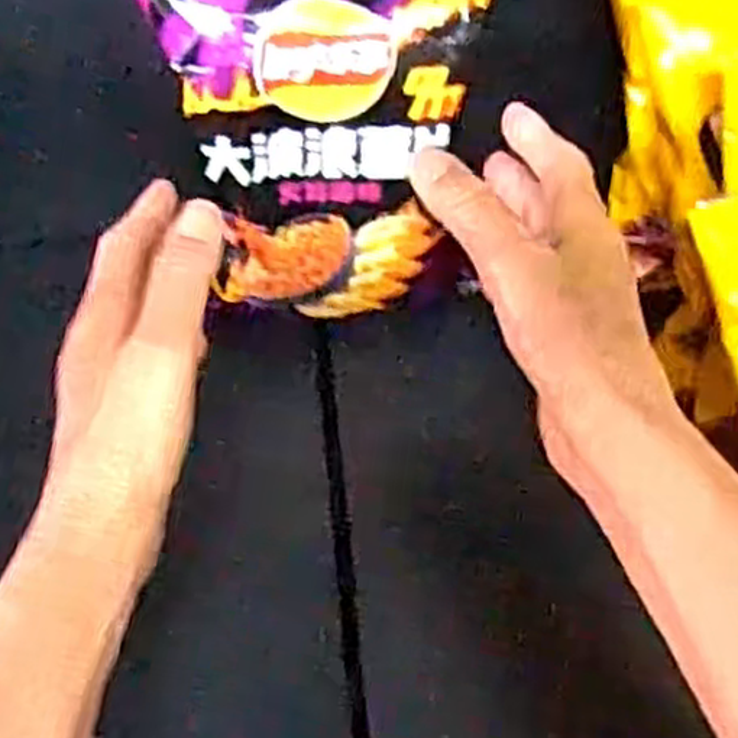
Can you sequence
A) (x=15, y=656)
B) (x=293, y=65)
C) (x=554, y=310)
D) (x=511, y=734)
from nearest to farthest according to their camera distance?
(x=15, y=656) < (x=554, y=310) < (x=293, y=65) < (x=511, y=734)

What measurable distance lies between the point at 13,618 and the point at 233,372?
0.236 metres

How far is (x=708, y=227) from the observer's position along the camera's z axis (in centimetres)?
39.6

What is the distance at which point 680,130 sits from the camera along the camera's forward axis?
0.472 m

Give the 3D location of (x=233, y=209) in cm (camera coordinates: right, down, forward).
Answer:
(-6.5, -7.7, 50.1)

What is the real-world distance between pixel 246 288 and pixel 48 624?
0.792 ft

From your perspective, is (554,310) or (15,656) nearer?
(15,656)

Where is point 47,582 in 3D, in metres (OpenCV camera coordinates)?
(-0.100, 0.066, 0.333)

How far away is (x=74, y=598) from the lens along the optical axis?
1.089ft

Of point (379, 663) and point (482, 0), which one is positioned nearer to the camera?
point (482, 0)

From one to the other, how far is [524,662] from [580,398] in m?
0.214

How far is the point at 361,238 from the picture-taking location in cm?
51.8

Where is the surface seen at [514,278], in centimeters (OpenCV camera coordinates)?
(5.0, -3.2, 36.8)

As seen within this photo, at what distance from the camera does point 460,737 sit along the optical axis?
507mm

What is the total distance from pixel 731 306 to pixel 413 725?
24.6 cm

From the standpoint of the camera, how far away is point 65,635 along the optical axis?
328 mm

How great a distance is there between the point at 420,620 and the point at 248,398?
138 mm

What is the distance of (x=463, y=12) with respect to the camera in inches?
18.13

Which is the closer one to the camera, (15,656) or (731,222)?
(15,656)

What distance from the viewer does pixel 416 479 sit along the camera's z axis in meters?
0.540

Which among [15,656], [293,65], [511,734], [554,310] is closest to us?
[15,656]

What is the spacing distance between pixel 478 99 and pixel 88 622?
32.9cm

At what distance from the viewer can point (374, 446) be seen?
1.788 ft
